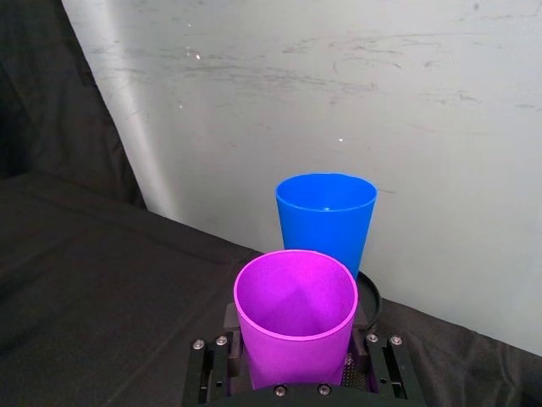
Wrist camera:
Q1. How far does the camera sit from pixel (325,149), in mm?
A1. 629 millimeters

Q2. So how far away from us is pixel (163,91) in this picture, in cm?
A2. 77.9 centimeters

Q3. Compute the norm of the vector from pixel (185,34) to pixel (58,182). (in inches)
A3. 15.2 inches

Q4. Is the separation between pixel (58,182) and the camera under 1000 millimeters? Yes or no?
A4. Yes

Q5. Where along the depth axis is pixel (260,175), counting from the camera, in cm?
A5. 75.5 centimeters

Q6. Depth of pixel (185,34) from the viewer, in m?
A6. 0.667 meters

